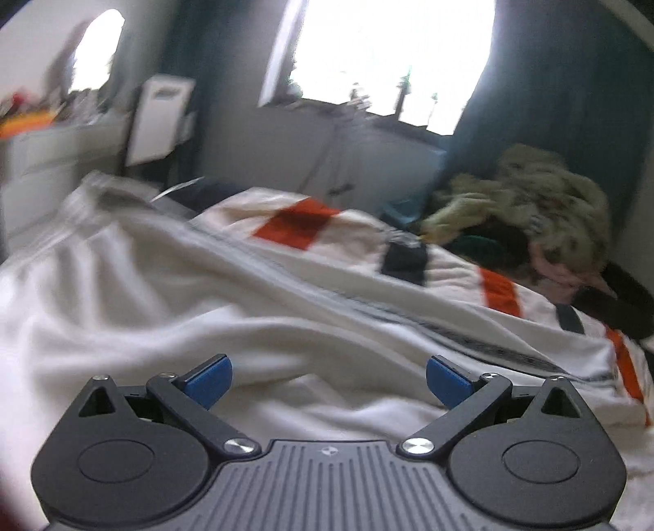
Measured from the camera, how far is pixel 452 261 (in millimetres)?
595

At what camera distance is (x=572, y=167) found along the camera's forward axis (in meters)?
1.300

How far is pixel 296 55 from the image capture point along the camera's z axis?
1.484 metres

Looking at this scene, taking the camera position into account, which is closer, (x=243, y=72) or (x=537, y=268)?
(x=537, y=268)

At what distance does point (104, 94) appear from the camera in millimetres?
1065

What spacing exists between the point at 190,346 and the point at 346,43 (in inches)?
76.10

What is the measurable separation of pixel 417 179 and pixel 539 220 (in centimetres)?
69.7

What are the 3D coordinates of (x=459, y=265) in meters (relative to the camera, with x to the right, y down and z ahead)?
(0.267, -0.035, 0.591)

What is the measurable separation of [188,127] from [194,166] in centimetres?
27.3

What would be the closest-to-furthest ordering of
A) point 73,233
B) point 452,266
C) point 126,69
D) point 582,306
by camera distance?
point 73,233 → point 452,266 → point 582,306 → point 126,69

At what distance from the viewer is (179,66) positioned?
1.335 meters

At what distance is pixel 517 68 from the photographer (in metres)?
1.111

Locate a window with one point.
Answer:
(388,53)

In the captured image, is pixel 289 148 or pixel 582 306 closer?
pixel 582 306

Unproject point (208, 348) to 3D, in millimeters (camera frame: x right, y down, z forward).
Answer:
(-91, 49, 208)

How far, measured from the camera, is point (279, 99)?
1599mm

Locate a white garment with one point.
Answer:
(171, 310)

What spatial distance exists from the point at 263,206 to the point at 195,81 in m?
1.519

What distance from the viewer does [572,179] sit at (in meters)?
1.037
